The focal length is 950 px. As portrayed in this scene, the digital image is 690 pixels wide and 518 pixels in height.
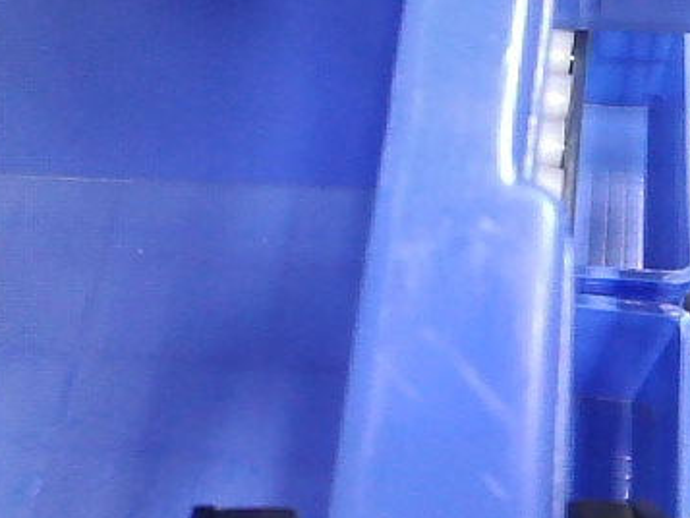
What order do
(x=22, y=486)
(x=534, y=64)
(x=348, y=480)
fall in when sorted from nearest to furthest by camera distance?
(x=348, y=480) → (x=534, y=64) → (x=22, y=486)

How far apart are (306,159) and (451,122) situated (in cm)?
20.3

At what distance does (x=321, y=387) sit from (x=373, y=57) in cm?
10.5

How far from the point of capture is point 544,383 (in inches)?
3.95

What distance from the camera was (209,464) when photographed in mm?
282

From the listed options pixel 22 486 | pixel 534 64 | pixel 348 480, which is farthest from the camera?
pixel 22 486

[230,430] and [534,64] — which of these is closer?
[534,64]

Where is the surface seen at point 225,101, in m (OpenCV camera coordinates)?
(-0.035, -0.046, 0.286)

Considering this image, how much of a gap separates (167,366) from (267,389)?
0.101ft

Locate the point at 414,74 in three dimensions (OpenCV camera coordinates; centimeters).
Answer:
(0.8, -2.1, 11.2)

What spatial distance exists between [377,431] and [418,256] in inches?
0.87

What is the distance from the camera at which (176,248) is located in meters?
0.312

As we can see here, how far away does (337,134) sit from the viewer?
0.298m

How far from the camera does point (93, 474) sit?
276mm

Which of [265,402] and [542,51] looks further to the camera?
[265,402]

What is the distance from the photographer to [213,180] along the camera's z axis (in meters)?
0.321

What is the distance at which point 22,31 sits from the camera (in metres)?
0.278

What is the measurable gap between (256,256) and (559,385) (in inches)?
8.57

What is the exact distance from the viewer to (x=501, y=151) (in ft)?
0.365

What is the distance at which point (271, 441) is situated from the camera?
289 mm

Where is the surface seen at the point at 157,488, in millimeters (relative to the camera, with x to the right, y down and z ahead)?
(-54, 67, 279)

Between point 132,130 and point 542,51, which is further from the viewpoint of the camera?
point 132,130

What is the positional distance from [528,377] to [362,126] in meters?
0.203
